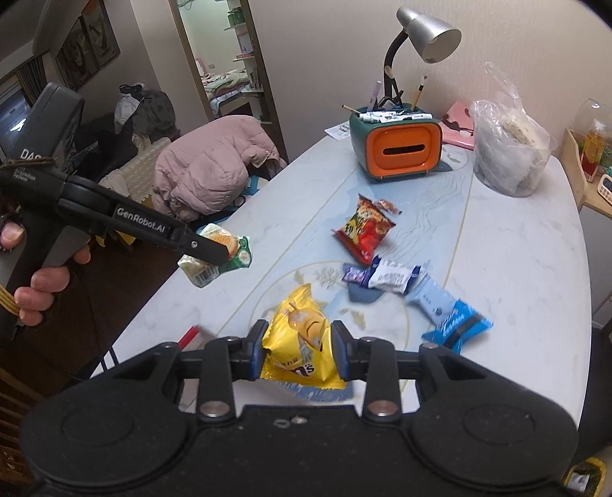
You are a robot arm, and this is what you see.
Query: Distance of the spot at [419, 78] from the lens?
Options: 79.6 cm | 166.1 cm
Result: 79.6 cm
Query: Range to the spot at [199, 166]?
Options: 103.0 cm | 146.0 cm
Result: 103.0 cm
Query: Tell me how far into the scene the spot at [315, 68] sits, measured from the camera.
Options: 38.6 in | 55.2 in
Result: 38.6 in
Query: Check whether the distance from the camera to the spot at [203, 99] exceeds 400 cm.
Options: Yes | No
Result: No
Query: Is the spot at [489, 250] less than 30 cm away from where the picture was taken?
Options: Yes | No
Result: No
